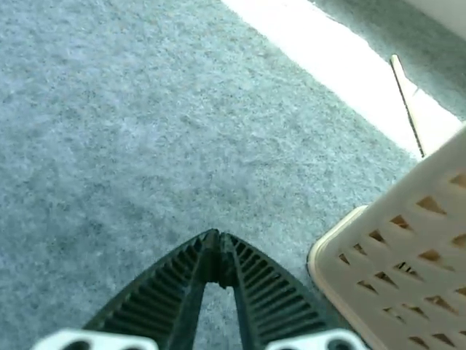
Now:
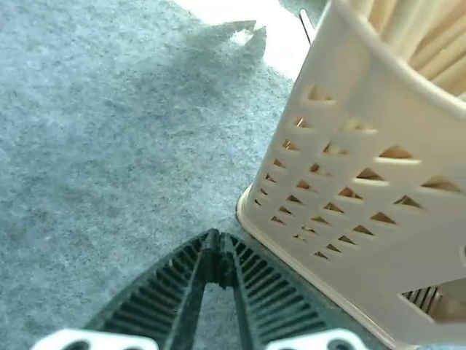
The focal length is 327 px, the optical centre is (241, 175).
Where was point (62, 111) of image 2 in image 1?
[137, 119]
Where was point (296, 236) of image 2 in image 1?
[386, 309]
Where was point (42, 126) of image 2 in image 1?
[114, 132]
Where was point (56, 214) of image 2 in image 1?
[111, 228]
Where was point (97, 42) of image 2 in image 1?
[181, 57]
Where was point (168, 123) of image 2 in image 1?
[243, 150]
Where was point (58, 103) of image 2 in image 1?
[134, 111]
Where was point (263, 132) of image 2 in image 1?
[343, 176]
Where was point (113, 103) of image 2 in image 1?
[189, 119]
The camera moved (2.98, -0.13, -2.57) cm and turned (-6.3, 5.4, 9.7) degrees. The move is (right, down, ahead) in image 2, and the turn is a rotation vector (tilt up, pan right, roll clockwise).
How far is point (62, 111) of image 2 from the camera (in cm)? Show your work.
Same point in image 1: (137, 119)
Lens distortion: small
Without the rotation = (137, 119) rotated by (6.3, -5.4, -9.7) degrees = (87, 101)
Parallax in x = 87 - 62 = 25 px
Pixels from centre = 87 - 241 = -154 px
Depth = (focal length · move right - pixels from centre · move ahead) / parallax = (327 · 2.98 - (-154) · (-2.57)) / 25 = (974.46 - 395.78) / 25 = 578.68 / 25 = 23.1 cm
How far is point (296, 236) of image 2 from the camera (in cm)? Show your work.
Same point in image 1: (386, 309)
Lens distortion: small
Without the rotation = (386, 309) rotated by (6.3, -5.4, -9.7) degrees = (362, 243)
Parallax in x = 362 - 296 = 66 px
Pixels from centre = 362 - 241 = 121 px
Depth = (focal length · move right - pixels from centre · move ahead) / parallax = (327 · 2.98 - 121 · (-2.57)) / 66 = (974.46 - (-310.97)) / 66 = 1285.43 / 66 = 19.5 cm
